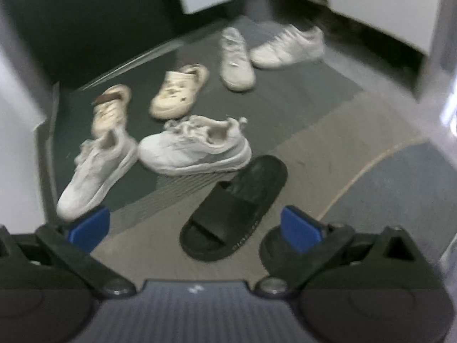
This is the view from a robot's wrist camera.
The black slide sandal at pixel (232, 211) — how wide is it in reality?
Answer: 0.119 meters
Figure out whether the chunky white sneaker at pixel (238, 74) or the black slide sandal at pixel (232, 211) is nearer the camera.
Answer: the black slide sandal
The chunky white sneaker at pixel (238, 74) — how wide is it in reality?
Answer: 0.089 meters
